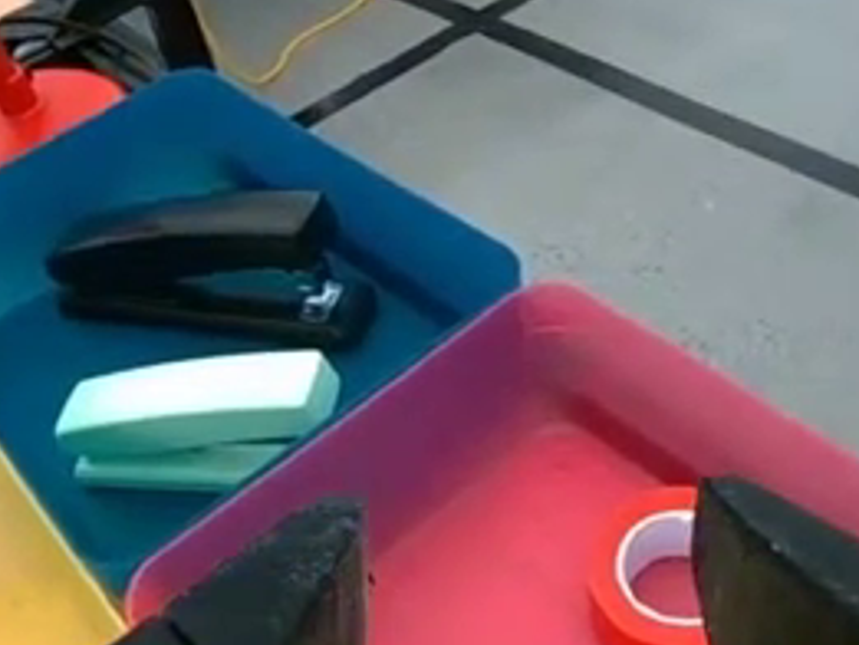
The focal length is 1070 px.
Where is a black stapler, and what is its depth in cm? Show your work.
Location: (212, 264)
Endpoints: (210, 195), (210, 327)
Apparent size = 327 - 195 = 132 px
Physical size ≈ 6.1 cm
Distance = focal length · physical size / apparent size = 1070 · 6.1 / 132 = 49.4 cm
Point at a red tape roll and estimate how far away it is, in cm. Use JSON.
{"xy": [653, 643], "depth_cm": 32.1}
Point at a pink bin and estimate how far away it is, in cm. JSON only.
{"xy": [557, 412], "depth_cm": 41.2}
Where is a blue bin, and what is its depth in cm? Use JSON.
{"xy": [192, 139], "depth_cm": 54.5}
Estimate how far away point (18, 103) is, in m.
0.604
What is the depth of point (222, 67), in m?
2.421
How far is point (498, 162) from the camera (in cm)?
197.3
